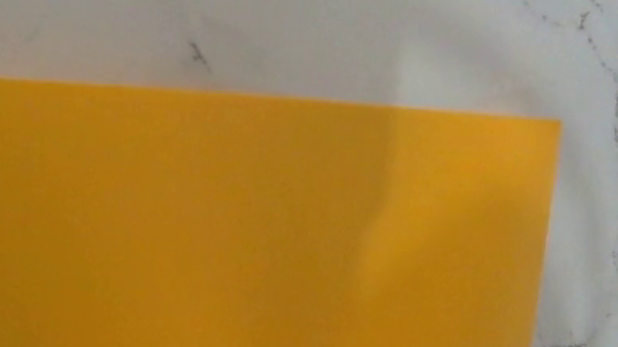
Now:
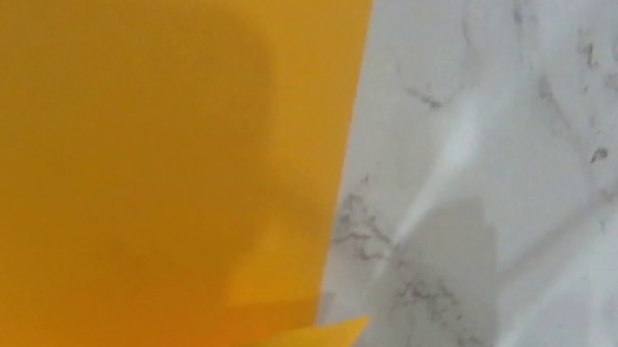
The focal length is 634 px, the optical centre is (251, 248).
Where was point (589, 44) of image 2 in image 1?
out of view
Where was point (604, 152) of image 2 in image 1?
out of view
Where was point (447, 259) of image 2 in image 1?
out of view
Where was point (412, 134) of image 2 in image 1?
out of view
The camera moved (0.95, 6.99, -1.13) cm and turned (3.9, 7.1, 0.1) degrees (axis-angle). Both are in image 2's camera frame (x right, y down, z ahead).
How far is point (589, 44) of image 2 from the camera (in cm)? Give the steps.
In image 1: out of view, so can't triangulate
Estimated depth: about 21.6 cm
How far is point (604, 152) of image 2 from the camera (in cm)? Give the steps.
In image 1: out of view, so can't triangulate
Estimated depth: about 24.4 cm
